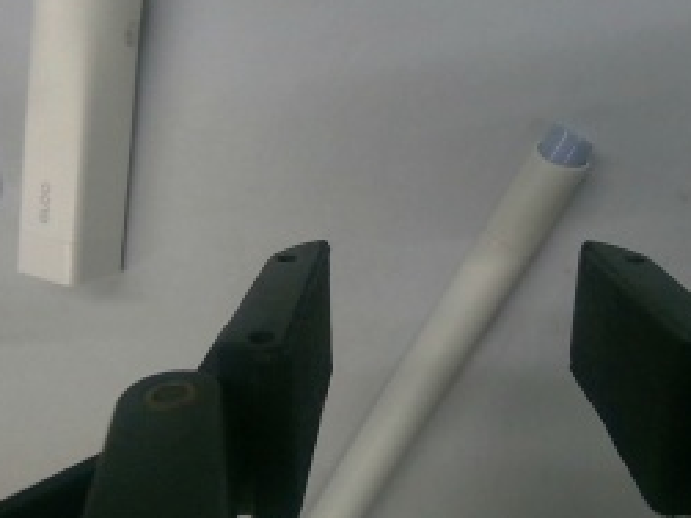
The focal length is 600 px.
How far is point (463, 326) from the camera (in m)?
0.138
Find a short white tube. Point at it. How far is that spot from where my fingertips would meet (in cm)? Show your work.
Where the fingertips would meet: at (435, 285), depth ≈ 11.2 cm
Short white tube: at (532, 205), depth ≈ 13.0 cm
Forward = object depth - fingertip depth = 13.0 - 11.2 = 1.8 cm
Right of the fingertips ≈ 2.3 cm
Down from the fingertips ≈ -1.6 cm
Straight-line distance = √(forward² + right² + down²) = √(1.8² + 2.3² + (-1.6)²) = 3.3 cm
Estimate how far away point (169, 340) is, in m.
0.171
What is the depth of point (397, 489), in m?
0.154
